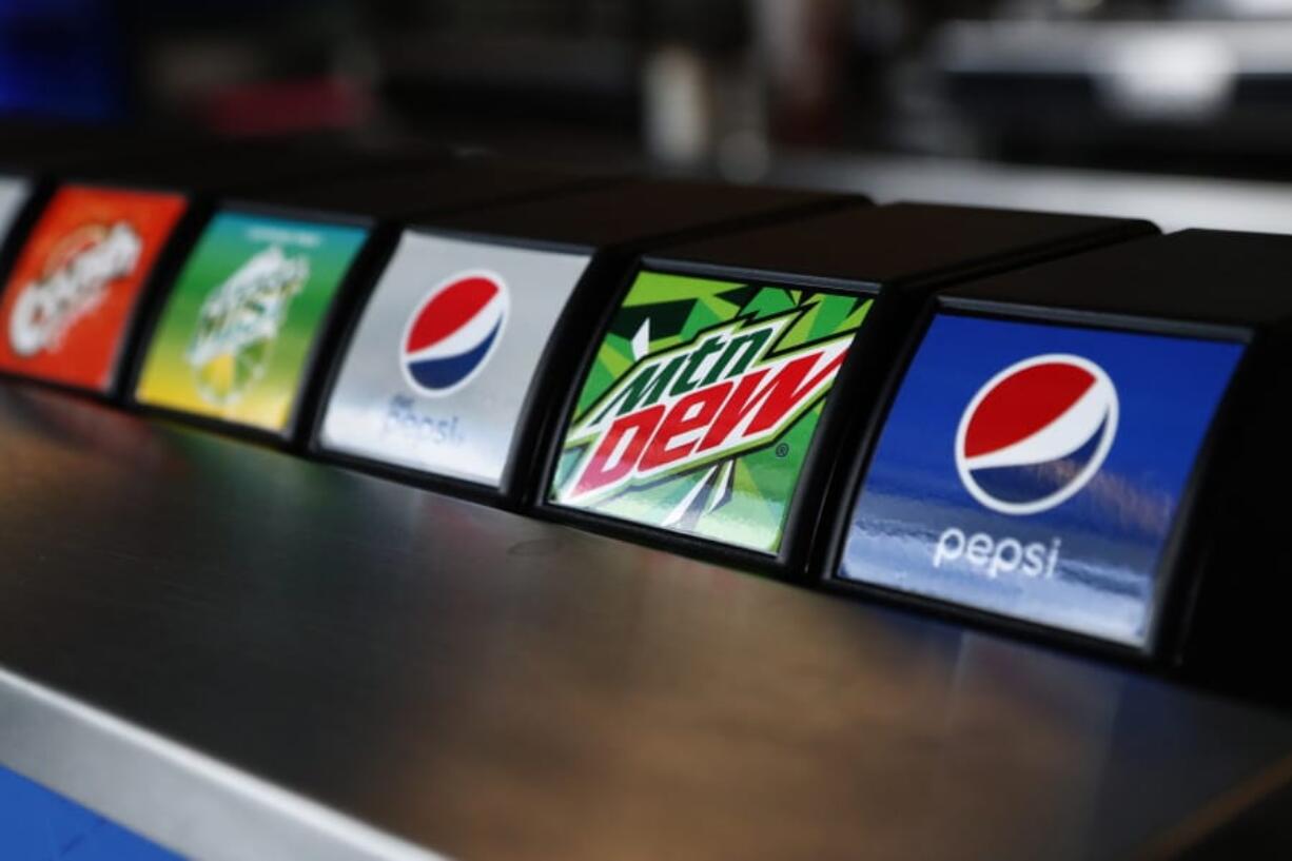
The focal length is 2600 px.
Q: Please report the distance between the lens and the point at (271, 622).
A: Around 473 millimetres.
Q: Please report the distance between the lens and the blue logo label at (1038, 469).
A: Around 485 millimetres.
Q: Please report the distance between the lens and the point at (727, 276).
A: Around 557 millimetres.
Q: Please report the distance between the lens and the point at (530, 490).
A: Around 553 millimetres.
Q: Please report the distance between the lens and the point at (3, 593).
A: Around 495 millimetres.
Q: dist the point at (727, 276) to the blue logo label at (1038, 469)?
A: Around 100 millimetres.
